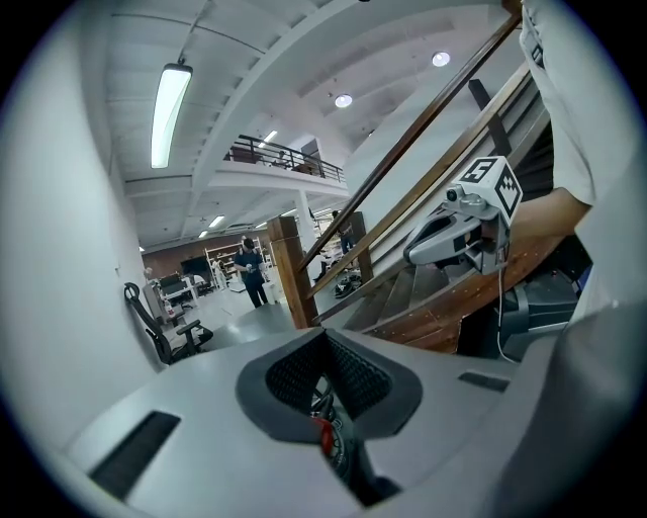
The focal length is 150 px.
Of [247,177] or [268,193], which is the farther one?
[268,193]

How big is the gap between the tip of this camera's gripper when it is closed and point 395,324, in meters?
0.914

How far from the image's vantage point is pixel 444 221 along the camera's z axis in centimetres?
19.6

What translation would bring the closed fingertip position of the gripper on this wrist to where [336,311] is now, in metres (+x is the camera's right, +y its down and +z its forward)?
(0.068, 0.306, 0.853)

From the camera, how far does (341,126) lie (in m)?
5.292

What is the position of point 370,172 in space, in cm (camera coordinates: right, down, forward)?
(62.6, -114.4, 187.2)

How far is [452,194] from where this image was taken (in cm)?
18.2

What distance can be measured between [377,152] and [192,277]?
6799mm

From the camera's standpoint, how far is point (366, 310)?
4.656 feet

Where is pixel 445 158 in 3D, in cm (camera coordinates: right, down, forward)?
(47.0, -38.3, 43.8)

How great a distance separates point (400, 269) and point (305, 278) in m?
0.671

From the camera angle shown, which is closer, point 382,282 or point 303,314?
point 382,282

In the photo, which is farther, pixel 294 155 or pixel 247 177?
pixel 294 155

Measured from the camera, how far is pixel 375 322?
114.6 cm

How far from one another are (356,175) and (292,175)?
213.7 centimetres

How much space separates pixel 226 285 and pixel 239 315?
10.826 ft

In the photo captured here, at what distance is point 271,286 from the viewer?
283.7 cm

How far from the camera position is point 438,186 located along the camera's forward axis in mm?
1436

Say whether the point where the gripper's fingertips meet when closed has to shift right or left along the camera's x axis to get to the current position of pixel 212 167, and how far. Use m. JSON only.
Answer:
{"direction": "left", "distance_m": 1.542}

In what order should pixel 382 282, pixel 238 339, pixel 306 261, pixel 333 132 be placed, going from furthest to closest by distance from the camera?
pixel 333 132 > pixel 238 339 > pixel 306 261 > pixel 382 282

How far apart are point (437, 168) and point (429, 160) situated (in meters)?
1.451

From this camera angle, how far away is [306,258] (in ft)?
3.208

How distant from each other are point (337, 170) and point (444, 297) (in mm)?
6327

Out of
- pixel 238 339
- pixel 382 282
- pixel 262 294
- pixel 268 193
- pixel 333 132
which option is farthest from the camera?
pixel 333 132

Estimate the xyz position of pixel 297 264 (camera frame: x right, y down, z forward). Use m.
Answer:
(-0.188, 0.057, 1.058)

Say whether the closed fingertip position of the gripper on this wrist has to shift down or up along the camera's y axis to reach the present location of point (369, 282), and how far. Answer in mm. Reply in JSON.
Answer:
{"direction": "down", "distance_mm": 85}

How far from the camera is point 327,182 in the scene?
480.2 centimetres
